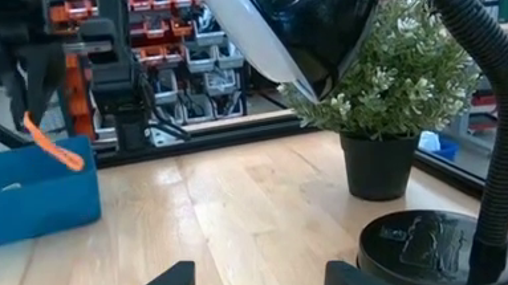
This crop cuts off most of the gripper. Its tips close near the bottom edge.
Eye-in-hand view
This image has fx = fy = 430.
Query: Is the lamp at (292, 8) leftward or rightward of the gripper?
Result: right
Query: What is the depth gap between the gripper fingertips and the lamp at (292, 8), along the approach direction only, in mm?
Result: 142 millimetres
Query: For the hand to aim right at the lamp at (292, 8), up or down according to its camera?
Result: up
